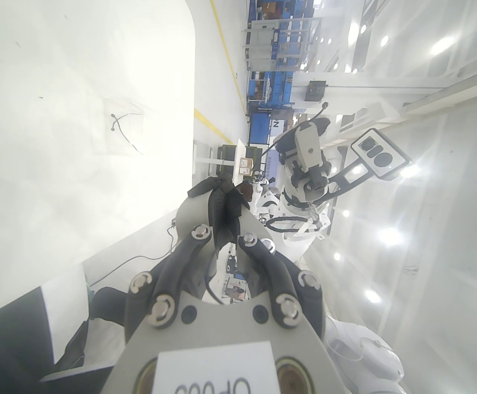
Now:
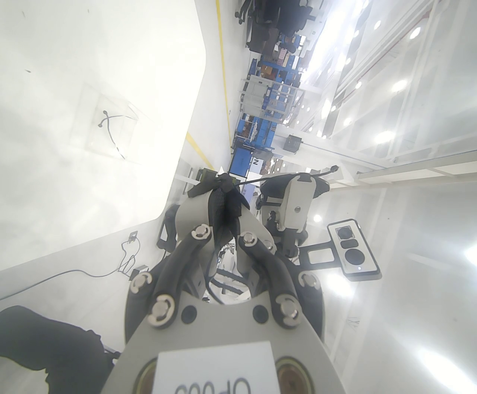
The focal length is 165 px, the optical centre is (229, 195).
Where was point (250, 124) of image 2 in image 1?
[262, 82]
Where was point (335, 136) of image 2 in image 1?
[370, 65]
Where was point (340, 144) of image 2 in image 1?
[378, 74]
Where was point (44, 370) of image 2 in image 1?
hidden
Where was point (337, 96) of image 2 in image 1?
[367, 9]
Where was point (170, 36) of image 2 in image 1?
[149, 10]
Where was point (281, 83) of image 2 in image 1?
[290, 18]
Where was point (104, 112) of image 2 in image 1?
[112, 115]
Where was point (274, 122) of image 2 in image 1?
[289, 71]
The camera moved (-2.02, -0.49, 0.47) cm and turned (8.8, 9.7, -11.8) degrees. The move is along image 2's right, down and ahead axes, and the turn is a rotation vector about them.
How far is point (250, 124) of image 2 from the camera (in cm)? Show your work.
Match in image 1: (262, 82)
Lens distortion: small
Without the rotation = (262, 82) rotated by (-8.8, -9.7, 11.8) degrees = (250, 123)
Disparity in y = 123 − 124 = -1 px, too small to triangulate
Depth by eye ≈ 581.7 cm
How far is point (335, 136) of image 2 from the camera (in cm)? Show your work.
Match in image 1: (370, 65)
Lens distortion: small
Without the rotation = (370, 65) rotated by (-8.8, -9.7, 11.8) degrees = (335, 136)
Disparity in x = 335 − 335 = 0 px, too small to triangulate
Depth by eye ≈ 545.8 cm
